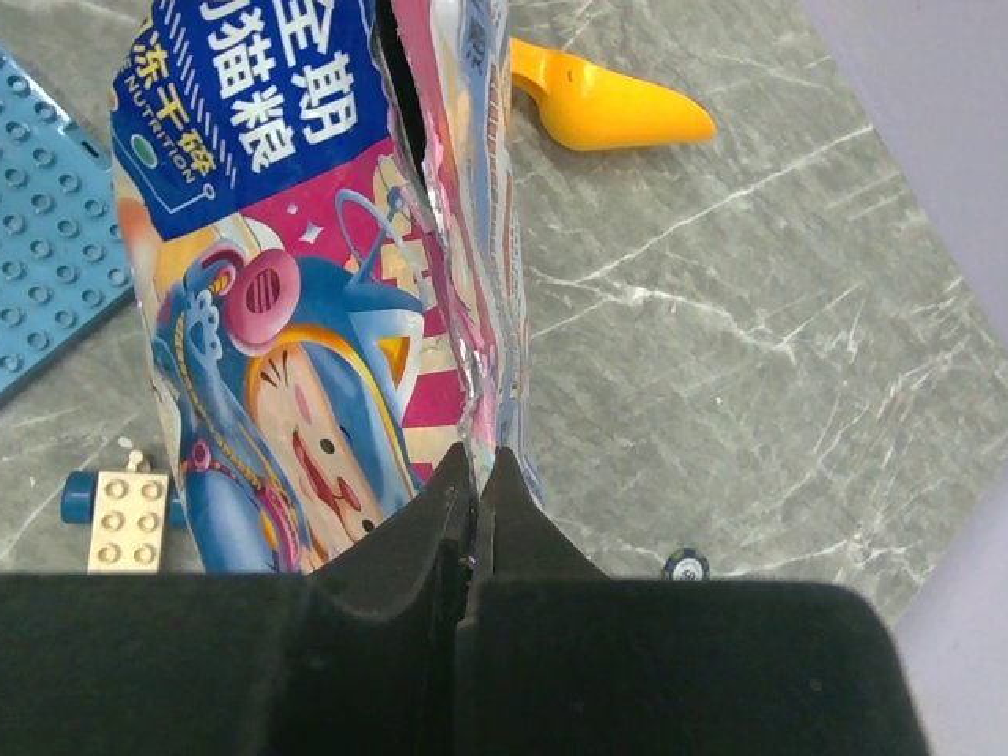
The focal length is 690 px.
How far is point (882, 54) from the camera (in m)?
0.527
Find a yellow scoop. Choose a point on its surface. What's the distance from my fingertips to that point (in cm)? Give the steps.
Where the fingertips would meet: at (482, 460), depth ≈ 14.9 cm
Yellow scoop: at (605, 111), depth ≈ 41.6 cm
Ahead = object depth − fingertip depth = 41.6 − 14.9 = 26.7 cm
Right of the fingertips ≈ 6.5 cm
Down from the fingertips ≈ -18.0 cm
Distance = √(ahead² + right² + down²) = √(26.7² + 6.5² + (-18.0)²) = 32.9 cm
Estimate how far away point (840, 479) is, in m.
0.553
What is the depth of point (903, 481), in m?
0.579
